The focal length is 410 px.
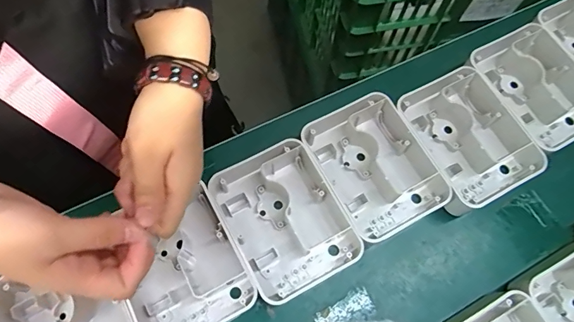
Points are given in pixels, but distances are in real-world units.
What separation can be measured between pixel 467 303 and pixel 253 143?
261 millimetres

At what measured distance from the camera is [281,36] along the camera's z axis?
122.7 centimetres

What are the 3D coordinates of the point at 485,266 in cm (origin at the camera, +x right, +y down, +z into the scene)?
(18.6, 9.9, 38.7)

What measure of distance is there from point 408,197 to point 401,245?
0.046 metres

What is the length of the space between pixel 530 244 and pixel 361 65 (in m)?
0.378

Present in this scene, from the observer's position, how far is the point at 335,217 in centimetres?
39.0

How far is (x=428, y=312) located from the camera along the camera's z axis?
1.217 ft

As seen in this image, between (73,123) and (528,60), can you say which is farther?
(528,60)

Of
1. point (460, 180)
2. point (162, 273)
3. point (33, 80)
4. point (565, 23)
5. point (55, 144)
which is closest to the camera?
point (33, 80)

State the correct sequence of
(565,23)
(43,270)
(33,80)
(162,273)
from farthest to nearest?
(565,23) → (162,273) → (33,80) → (43,270)

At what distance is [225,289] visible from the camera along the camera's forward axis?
1.223 feet

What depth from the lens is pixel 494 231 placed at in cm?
40.1

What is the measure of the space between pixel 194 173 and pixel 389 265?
0.216 m

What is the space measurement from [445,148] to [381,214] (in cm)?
9.9

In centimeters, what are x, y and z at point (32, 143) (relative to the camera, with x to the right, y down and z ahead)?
(-19.8, -1.4, 32.2)

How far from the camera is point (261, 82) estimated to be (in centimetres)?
128.5

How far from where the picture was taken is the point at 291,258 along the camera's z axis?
38.4 cm

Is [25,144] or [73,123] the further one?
[73,123]

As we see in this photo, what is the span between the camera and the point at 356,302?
37.7 cm

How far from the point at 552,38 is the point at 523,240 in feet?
0.687

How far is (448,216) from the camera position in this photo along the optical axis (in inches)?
16.07

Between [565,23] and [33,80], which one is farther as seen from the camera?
[565,23]

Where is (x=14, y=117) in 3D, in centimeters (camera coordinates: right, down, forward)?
(-19.9, -3.2, 30.3)
